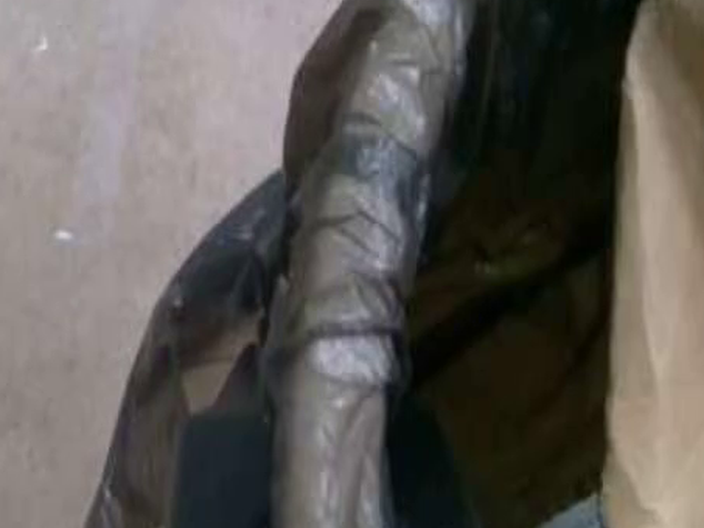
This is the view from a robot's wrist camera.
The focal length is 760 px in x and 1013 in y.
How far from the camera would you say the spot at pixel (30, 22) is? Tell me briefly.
That's 30.8 inches.
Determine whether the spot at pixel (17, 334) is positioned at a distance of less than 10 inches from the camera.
no
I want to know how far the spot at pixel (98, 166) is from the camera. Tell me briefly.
Around 27.3 inches.
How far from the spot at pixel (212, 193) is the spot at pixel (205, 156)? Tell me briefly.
Best guess: 1.5 inches.
